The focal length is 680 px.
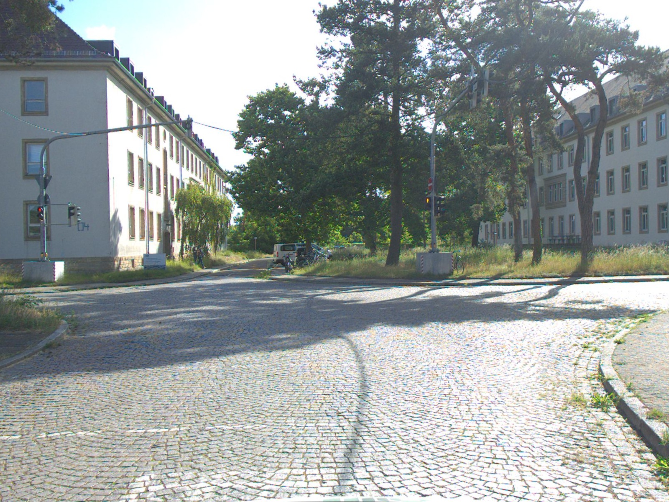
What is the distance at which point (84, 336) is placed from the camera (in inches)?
491

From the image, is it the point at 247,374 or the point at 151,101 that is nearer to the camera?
the point at 247,374

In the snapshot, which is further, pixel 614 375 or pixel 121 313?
pixel 121 313

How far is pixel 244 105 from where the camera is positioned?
49989 millimetres

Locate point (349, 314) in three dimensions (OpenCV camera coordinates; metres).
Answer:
(0.33, 1.35, 14.99)

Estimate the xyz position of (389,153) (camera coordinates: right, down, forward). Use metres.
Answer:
(2.83, -4.73, 34.51)

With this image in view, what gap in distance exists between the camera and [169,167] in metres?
59.0

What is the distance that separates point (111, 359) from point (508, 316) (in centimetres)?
817

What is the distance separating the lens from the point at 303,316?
48.4 feet

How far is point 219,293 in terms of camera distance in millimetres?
22676

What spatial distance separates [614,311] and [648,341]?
5.73 meters

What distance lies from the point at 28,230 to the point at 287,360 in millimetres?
35504

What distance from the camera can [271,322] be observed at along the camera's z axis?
1340 centimetres

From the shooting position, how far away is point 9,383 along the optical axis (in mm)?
8192

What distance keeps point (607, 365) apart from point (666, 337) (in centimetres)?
286

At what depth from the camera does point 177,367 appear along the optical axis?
8.68 metres

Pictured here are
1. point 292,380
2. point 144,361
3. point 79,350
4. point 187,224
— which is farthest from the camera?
point 187,224

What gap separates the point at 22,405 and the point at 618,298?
1568cm

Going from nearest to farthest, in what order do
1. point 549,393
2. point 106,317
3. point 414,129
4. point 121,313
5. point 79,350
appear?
point 549,393
point 79,350
point 106,317
point 121,313
point 414,129

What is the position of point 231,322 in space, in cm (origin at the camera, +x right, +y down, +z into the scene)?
(-210, 139, 1373)

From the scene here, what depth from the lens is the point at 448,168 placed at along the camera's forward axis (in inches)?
1271

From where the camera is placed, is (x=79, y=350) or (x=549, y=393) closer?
(x=549, y=393)

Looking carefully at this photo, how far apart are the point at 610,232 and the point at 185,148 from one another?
4150cm
